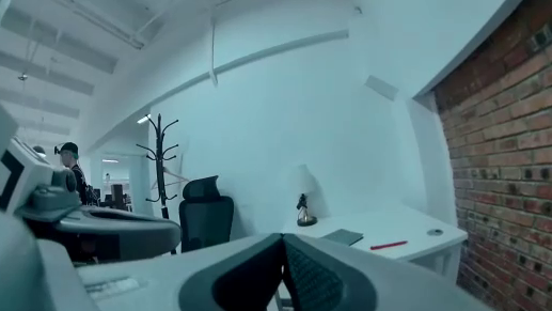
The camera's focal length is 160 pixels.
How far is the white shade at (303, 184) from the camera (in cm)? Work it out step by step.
Real span: about 18.8 cm
Endpoints: (295, 167), (308, 194)
Apparent span = sqrt((308 - 295)^2 + (194 - 167)^2) = 30 px
Depth = focal length * real span / apparent span = 160 * 18.8 / 30 = 100.3 cm
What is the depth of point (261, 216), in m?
1.20
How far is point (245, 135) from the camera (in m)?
1.32
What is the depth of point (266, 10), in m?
1.41
